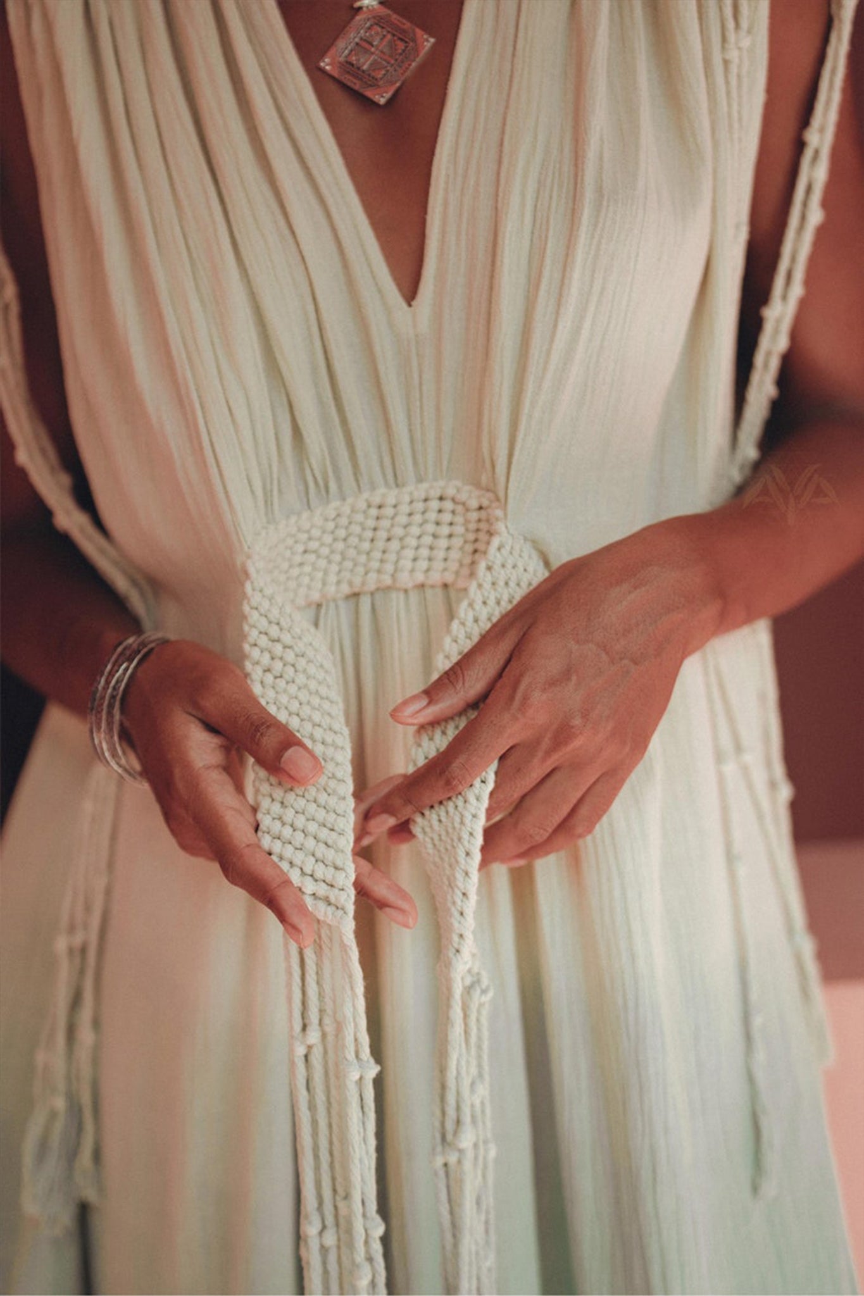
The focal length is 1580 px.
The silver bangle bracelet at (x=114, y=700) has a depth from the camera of 71.9 cm.
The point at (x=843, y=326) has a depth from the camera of 73.4 cm.
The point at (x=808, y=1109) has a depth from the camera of 71.6 cm.
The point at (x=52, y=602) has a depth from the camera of 80.7 cm.
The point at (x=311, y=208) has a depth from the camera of 68.0 cm.
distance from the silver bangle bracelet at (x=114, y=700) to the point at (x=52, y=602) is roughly 11.1 cm
